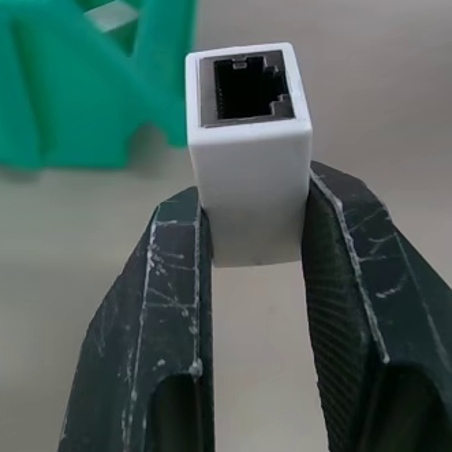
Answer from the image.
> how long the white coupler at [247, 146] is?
Estimated 3.8 centimetres.
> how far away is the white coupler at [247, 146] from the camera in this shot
The white coupler at [247, 146] sits about 7.5 centimetres away.
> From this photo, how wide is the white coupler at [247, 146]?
I'd say 1.7 centimetres.
